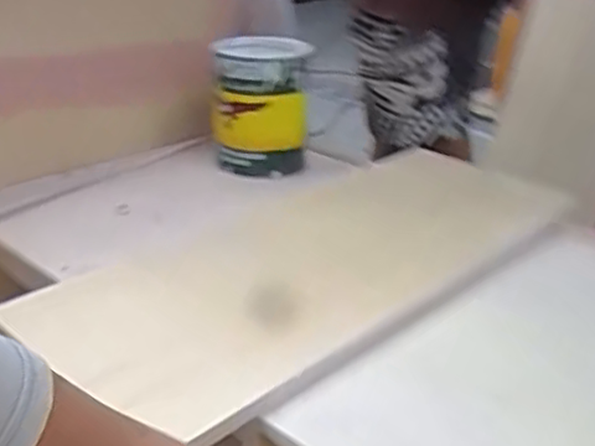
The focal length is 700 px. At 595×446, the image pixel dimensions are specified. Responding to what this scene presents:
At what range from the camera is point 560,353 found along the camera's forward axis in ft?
2.443

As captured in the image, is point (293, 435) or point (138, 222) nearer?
point (293, 435)

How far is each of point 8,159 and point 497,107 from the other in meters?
2.085

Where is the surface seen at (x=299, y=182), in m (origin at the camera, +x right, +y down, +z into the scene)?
(0.003, -0.064, 1.115)

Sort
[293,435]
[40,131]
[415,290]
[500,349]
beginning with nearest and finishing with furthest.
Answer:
1. [293,435]
2. [500,349]
3. [415,290]
4. [40,131]

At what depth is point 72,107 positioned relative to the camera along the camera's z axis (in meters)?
1.151

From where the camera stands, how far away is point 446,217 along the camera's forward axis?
98.4 centimetres

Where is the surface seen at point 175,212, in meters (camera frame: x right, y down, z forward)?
(-0.174, -0.015, 1.004)

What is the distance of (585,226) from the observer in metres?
0.979

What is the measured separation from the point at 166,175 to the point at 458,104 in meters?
0.523

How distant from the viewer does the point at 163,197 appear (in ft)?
3.407

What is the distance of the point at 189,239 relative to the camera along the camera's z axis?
960mm

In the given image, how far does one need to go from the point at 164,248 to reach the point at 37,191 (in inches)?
11.15

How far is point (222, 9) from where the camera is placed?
1.139 m

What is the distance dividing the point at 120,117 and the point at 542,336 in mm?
742

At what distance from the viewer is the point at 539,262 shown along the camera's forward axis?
886 millimetres

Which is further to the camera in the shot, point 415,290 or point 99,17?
point 99,17

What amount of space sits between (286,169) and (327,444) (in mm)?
635

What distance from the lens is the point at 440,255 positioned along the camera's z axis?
0.915m

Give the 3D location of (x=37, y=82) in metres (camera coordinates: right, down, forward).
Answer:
(-0.421, -0.228, 1.147)

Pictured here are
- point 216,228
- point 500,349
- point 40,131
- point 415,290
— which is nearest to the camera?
point 500,349

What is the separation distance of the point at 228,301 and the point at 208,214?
0.600 ft
